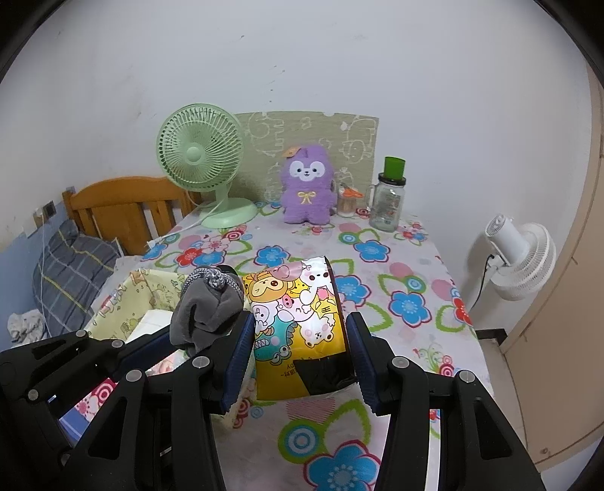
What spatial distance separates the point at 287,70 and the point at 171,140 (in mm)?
369

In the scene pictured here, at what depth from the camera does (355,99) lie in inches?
20.48

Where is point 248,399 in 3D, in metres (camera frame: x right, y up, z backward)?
(-0.064, -0.174, -0.245)

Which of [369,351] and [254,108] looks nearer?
[369,351]

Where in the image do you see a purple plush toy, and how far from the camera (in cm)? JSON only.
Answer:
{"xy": [307, 184], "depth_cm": 56.9}

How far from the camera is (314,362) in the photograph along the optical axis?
0.325 ft

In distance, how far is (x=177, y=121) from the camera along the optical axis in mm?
395

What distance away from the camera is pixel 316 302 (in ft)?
0.387

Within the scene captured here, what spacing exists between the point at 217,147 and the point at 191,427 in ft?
1.664

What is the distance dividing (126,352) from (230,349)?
2.52 inches

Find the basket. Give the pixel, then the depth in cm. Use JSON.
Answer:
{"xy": [124, 298], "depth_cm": 25.7}

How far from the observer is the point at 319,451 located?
0.630 feet

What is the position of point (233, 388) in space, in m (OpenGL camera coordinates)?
(-0.025, -0.049, -0.076)

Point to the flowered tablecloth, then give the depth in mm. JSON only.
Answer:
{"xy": [396, 287], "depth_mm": 411}

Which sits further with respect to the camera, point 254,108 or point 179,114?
point 254,108

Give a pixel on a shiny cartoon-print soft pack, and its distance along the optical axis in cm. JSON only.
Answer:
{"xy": [298, 314], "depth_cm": 11.4}

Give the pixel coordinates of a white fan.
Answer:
(521, 252)

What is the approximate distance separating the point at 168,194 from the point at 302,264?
78.0cm

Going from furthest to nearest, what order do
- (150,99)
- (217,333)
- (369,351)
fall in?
(150,99)
(217,333)
(369,351)

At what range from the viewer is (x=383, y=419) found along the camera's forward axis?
8.60 inches

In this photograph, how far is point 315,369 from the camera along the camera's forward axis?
9.7cm

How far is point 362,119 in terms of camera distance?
0.551m
